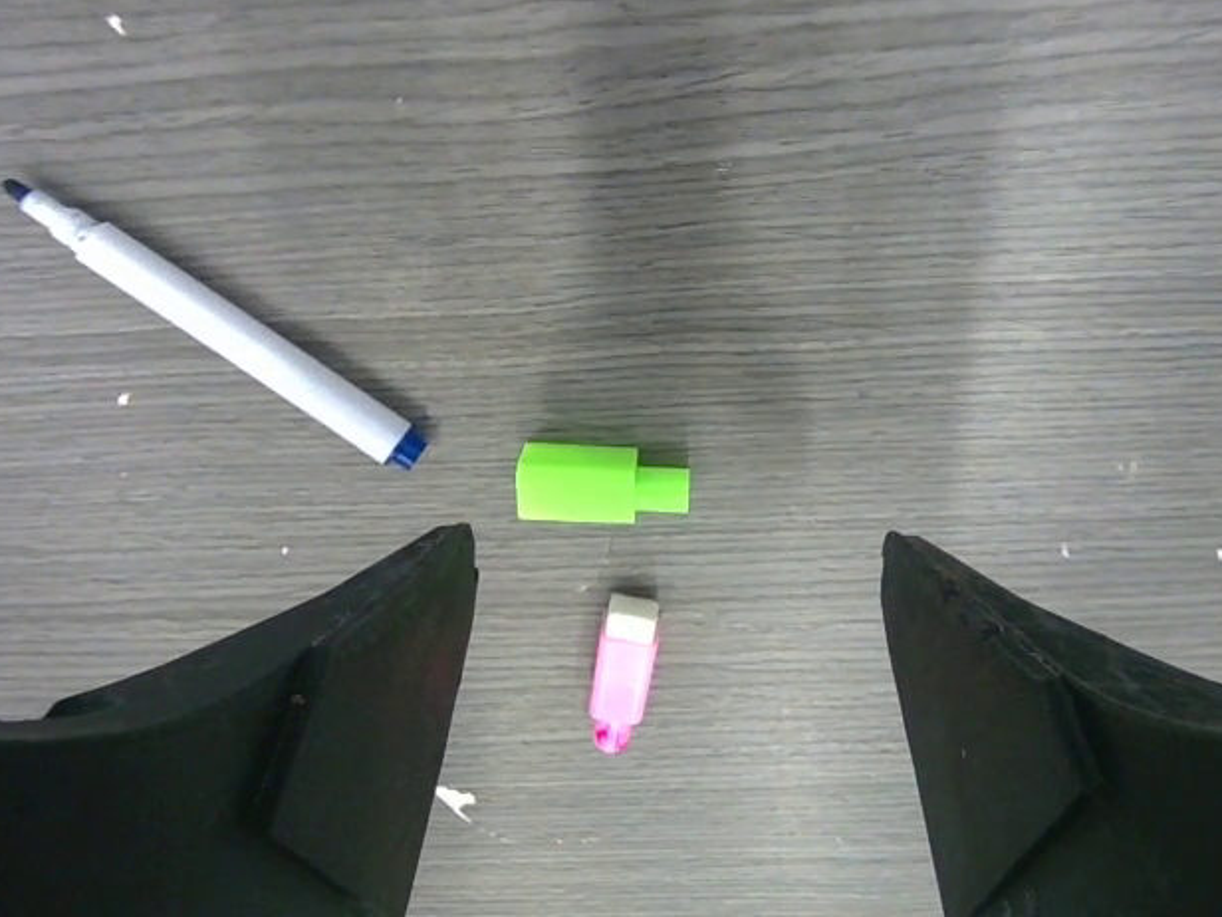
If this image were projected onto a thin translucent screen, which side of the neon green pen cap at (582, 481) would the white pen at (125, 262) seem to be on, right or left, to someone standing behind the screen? Right
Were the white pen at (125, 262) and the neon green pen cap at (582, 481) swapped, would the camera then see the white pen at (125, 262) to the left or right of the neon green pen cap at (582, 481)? Right
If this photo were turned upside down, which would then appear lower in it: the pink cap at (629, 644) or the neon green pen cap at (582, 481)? The neon green pen cap
